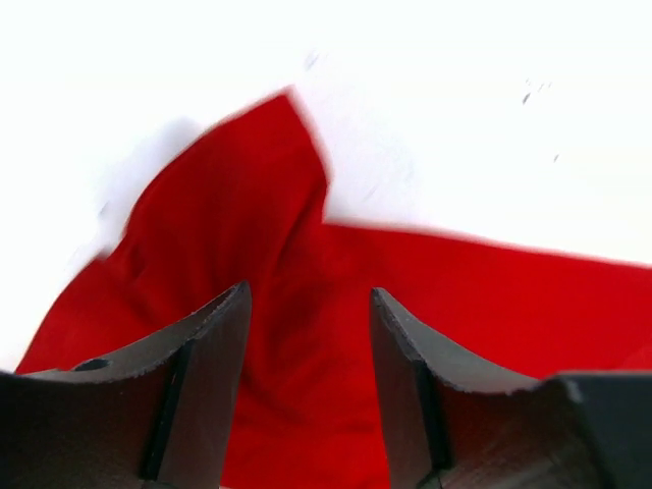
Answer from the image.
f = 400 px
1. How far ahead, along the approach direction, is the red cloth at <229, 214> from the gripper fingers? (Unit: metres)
0.048 metres
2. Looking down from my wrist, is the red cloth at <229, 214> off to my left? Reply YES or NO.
YES
